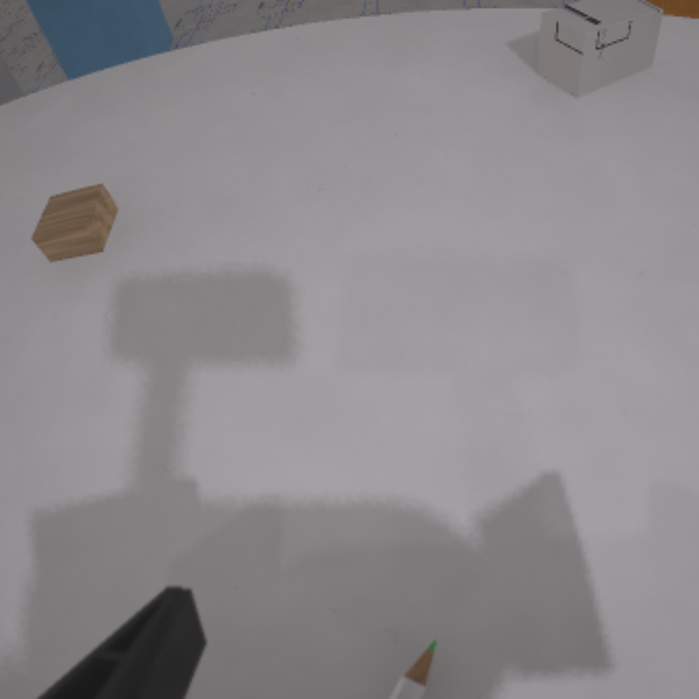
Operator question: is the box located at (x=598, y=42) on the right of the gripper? yes
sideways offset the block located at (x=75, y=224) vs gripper left: 17.4 centimetres
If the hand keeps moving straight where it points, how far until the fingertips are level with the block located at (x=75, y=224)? around 17.6 centimetres
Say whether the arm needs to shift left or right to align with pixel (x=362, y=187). left
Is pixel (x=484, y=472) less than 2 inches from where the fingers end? no
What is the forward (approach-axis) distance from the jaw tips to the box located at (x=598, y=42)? around 21.5 centimetres
